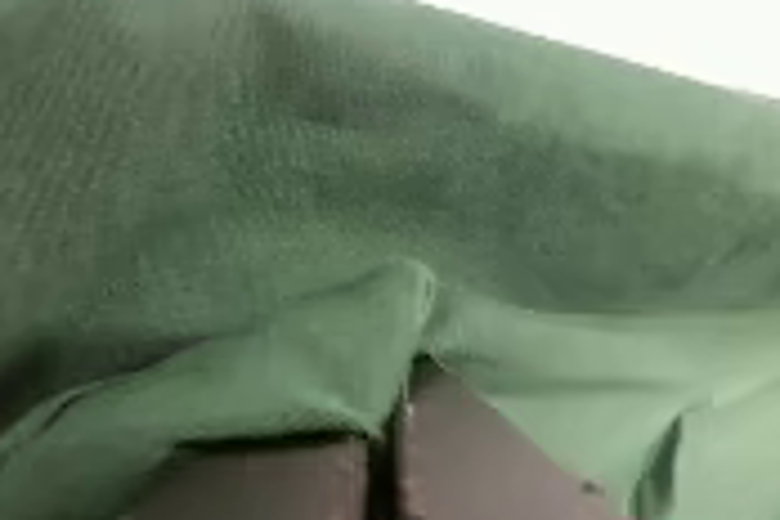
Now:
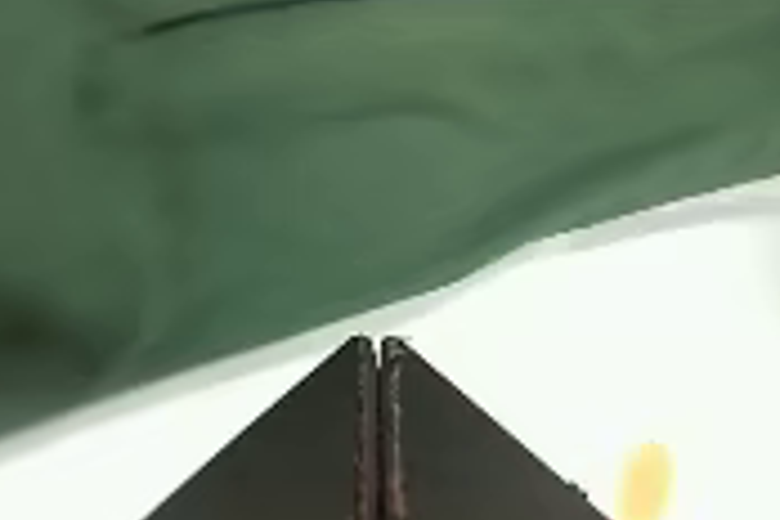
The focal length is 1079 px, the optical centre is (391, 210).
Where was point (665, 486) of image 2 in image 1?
out of view
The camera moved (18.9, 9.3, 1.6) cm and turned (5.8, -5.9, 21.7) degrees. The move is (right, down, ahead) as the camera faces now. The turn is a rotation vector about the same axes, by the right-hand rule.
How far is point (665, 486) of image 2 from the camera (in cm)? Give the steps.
In image 1: out of view, so can't triangulate
Estimated depth ≈ 43.8 cm
